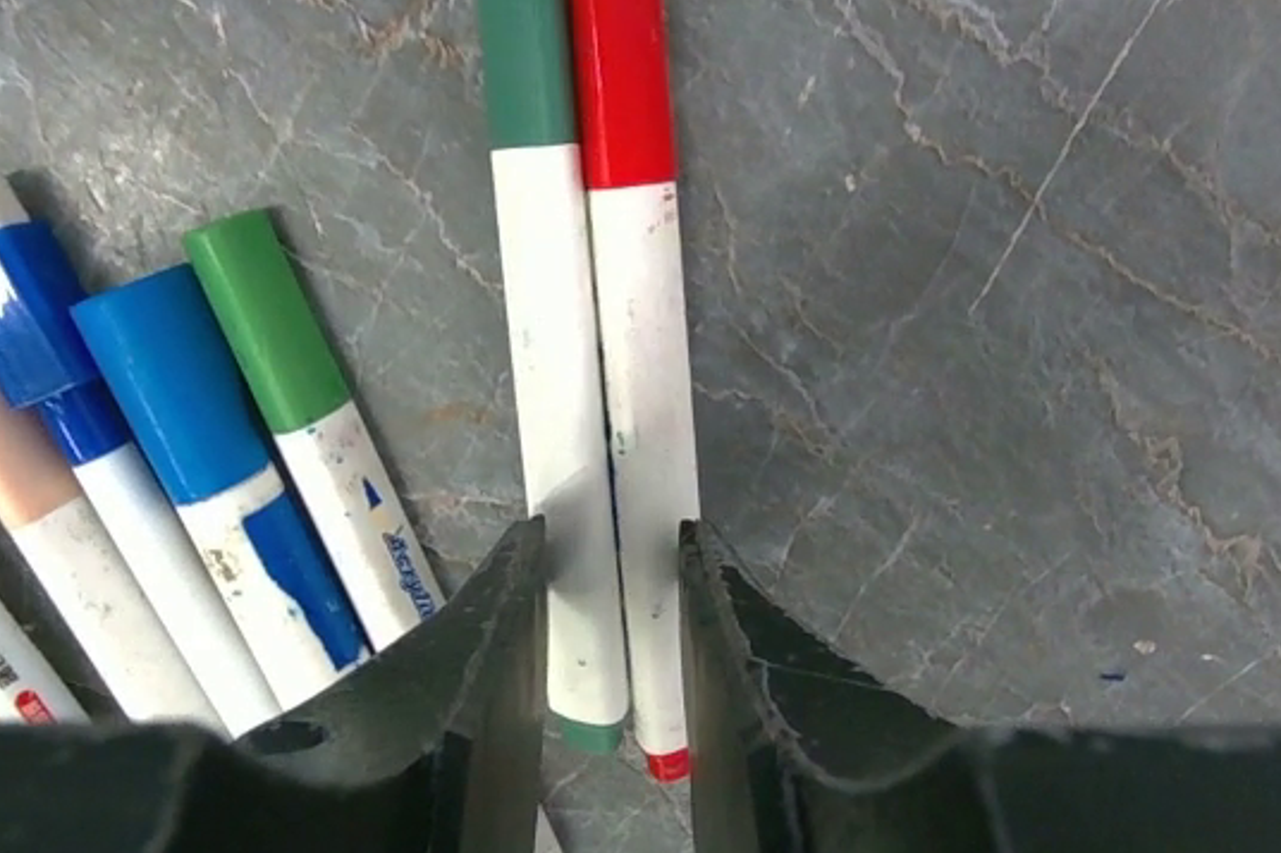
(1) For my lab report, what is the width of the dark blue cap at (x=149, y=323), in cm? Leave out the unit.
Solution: 1.6
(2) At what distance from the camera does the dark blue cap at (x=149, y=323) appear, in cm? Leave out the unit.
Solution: 13.8
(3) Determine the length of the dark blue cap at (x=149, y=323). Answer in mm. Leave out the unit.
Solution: 30
